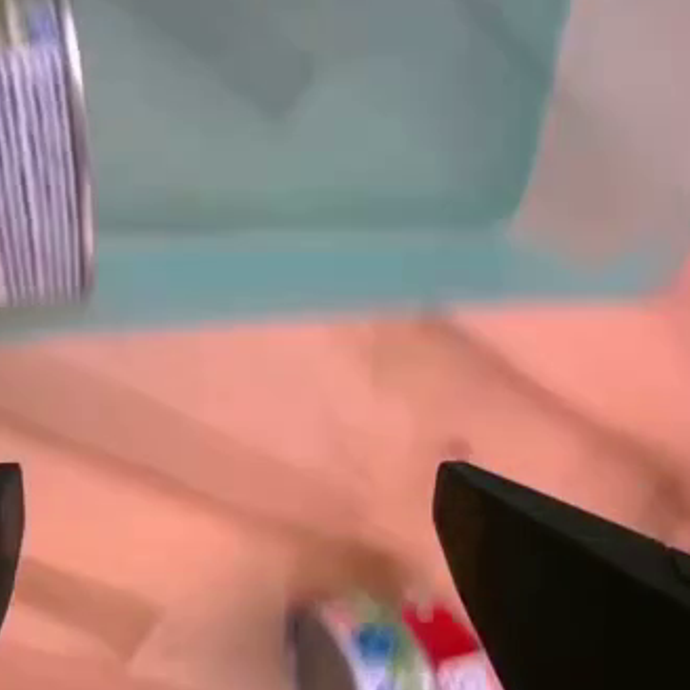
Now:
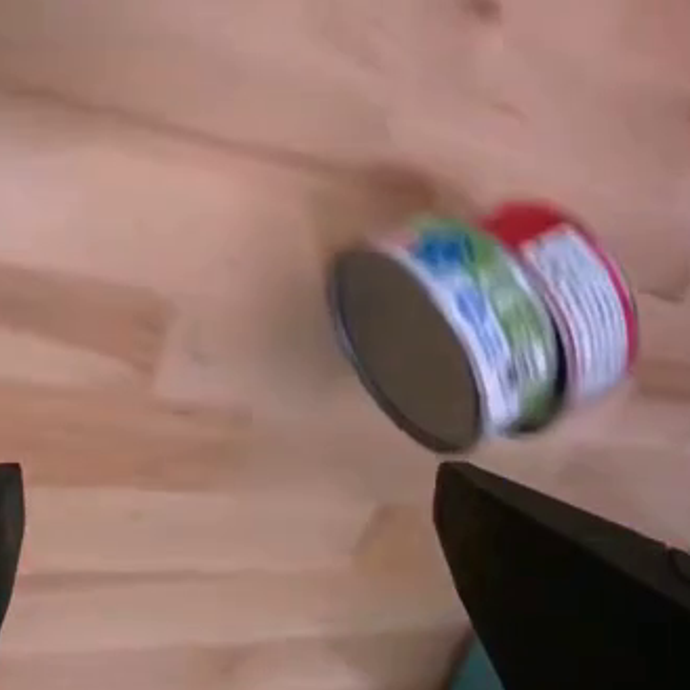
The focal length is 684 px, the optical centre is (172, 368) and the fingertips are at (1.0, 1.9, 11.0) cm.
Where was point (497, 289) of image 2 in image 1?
out of view
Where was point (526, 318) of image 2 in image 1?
out of view
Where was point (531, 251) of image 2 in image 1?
[446, 668]
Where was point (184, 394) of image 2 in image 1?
[151, 675]
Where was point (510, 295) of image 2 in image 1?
out of view
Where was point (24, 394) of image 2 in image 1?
[23, 654]
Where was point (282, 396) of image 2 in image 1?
[229, 689]
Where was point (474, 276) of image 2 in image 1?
[394, 676]
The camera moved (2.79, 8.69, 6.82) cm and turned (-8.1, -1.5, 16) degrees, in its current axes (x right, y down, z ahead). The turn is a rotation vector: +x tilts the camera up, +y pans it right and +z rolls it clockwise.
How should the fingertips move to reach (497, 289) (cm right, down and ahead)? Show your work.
In image 1: out of view, so can't triangulate
Depth ≈ 21.4 cm
Right of the camera = (x - centre x) · depth / focal length = (497 - 172) · 21.4 / 684 = 10.2 cm
Down from the camera = (y - centre y) · depth / focal length = (289 - 368) · 21.4 / 684 = -2.5 cm
From the fingertips = (right, down, depth) - fingertips = (10.2, -2.5, 21.4) - (1.0, 1.9, 11.0) = (9.2, -4.4, 10.4) cm
Between the fingers? no
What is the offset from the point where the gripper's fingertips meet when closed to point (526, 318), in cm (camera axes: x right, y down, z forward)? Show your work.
In image 1: out of view, so can't triangulate
Depth ≈ 21.6 cm
Right of the camera = (x - centre x) · depth / focal length = (526 - 172) · 21.6 / 684 = 11.2 cm
Down from the camera = (y - centre y) · depth / focal length = (318 - 368) · 21.6 / 684 = -1.6 cm
From the fingertips = (right, down, depth) - fingertips = (11.2, -1.6, 21.6) - (1.0, 1.9, 11.0) = (10.2, -3.5, 10.6) cm
Between the fingers? no
